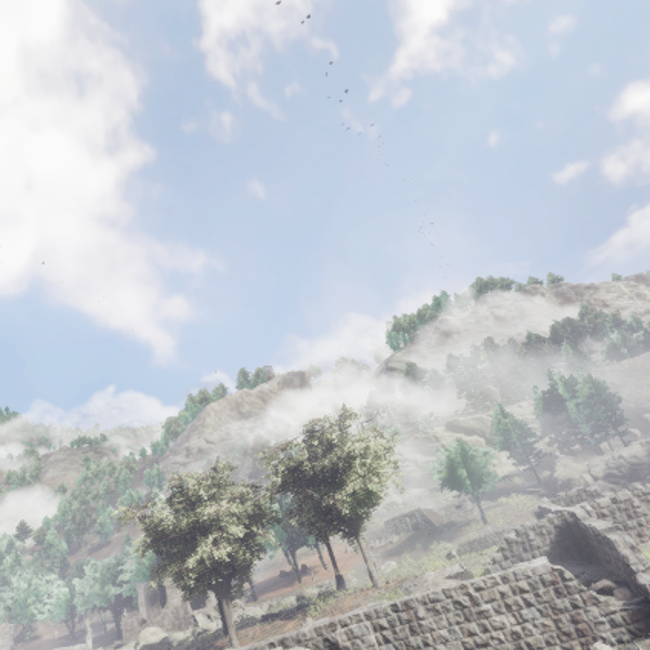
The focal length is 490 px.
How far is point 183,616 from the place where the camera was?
4617 centimetres

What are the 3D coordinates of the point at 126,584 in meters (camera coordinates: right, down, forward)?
(-26.33, 34.50, 59.97)

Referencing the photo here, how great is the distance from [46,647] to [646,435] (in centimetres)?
9466

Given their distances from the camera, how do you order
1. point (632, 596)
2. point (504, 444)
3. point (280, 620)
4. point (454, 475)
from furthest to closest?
point (504, 444)
point (454, 475)
point (280, 620)
point (632, 596)

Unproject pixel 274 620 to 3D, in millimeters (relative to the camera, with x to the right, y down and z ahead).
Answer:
(-3363, 18612, 29589)

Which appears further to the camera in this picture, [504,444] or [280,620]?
[504,444]

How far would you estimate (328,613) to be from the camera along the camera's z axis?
90.9ft

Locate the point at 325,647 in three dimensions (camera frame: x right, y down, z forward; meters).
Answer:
(-0.13, 12.16, 17.88)

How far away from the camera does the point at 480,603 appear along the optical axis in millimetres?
17309

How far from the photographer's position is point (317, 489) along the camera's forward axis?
31474 mm

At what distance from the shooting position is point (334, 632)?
18.0 metres

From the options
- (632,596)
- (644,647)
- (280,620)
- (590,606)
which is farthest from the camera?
(280,620)

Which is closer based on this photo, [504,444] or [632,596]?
[632,596]

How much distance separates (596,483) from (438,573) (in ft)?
95.8

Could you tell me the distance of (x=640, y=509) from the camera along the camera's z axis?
25396 millimetres

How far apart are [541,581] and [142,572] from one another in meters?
60.4

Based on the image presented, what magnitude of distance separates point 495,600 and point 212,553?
49.2ft

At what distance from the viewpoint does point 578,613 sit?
16.6m

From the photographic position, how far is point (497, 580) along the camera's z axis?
57.1 ft

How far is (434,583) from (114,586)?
57.9 m

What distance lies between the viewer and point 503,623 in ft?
55.8

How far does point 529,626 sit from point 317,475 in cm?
1789

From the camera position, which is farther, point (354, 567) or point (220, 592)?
point (354, 567)
